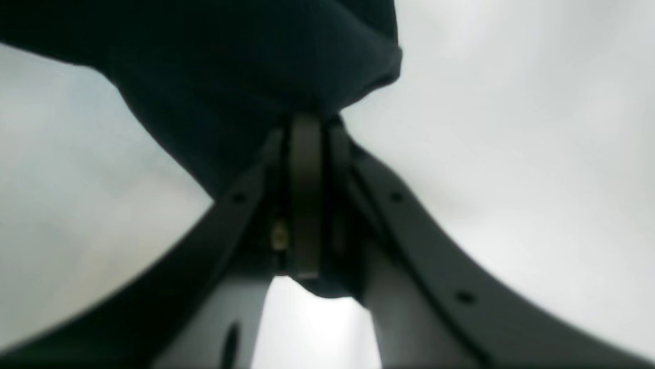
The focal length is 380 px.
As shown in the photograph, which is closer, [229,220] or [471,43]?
[229,220]

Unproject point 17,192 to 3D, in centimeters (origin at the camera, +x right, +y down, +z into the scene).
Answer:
(-22.0, 0.5, 26.4)

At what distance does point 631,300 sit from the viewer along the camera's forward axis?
0.701 feet

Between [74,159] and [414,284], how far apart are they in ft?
0.87

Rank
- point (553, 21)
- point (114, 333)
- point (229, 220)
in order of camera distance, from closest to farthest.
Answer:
point (114, 333) < point (229, 220) < point (553, 21)

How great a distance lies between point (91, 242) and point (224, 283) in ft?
0.79

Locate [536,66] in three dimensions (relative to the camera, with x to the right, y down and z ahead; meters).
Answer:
(0.113, -0.064, 0.204)

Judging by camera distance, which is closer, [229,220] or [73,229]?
[229,220]

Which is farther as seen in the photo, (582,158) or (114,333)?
(582,158)

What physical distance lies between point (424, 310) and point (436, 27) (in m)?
0.19

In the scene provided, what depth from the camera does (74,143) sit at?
0.822 ft

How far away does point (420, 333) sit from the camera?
0.06 m

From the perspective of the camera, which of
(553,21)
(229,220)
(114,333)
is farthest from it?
(553,21)

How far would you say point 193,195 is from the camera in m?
0.24

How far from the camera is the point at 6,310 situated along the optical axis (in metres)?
0.28

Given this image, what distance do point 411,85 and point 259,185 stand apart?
15.6 cm

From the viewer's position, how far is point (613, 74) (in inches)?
7.77

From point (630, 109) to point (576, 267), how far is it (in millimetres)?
89

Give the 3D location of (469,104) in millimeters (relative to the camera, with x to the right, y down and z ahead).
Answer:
(80, -46, 215)

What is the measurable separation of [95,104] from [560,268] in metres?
0.30

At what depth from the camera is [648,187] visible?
20.4 cm

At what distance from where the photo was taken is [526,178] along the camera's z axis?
0.21 meters

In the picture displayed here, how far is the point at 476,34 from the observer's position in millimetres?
210
